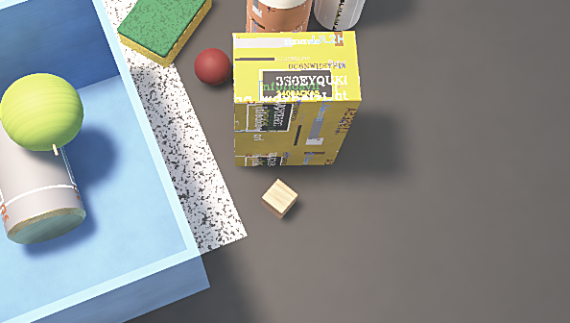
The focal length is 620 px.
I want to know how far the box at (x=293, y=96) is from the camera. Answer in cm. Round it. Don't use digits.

Fifty centimetres

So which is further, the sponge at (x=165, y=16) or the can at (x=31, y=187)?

The sponge

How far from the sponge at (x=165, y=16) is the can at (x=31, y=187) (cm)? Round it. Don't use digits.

Twenty-four centimetres

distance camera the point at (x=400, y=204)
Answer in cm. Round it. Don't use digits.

Sixty-five centimetres

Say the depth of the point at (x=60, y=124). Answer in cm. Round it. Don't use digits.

Fifty-two centimetres

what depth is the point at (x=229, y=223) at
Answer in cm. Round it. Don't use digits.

Sixty-three centimetres

